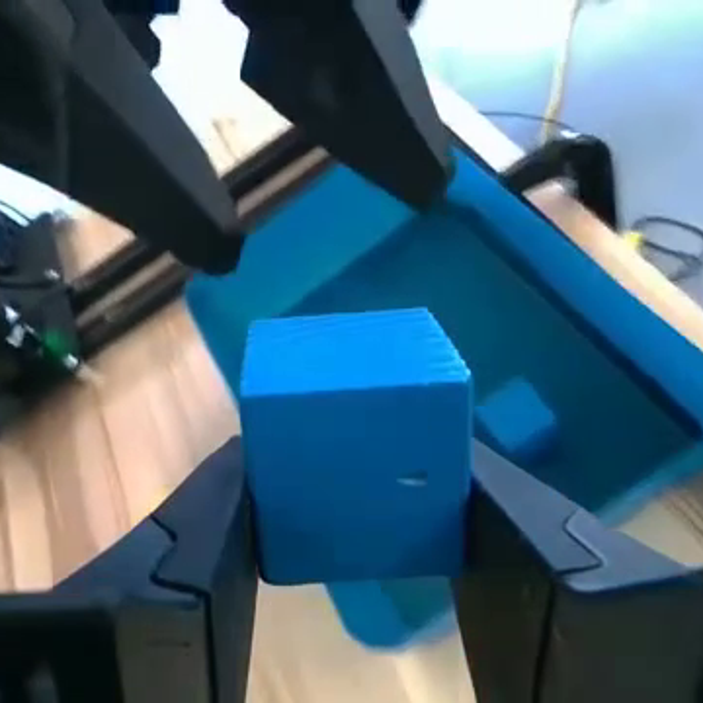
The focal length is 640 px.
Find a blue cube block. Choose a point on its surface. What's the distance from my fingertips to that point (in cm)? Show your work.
Where the fingertips would meet: pixel (343, 463), depth ~ 10.9 cm
Blue cube block: pixel (354, 448), depth ~ 8.2 cm
Forward = object depth - fingertip depth = 8.2 - 10.9 = -2.7 cm
Right of the fingertips ~ -0.1 cm
Down from the fingertips ~ -0.7 cm
Distance = sqrt(forward**2 + right**2 + down**2) = sqrt((-2.7)**2 + (-0.1)**2 + (-0.7)**2) = 2.8 cm
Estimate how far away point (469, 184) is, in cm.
38.5
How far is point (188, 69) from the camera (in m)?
0.63
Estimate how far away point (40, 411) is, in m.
0.51
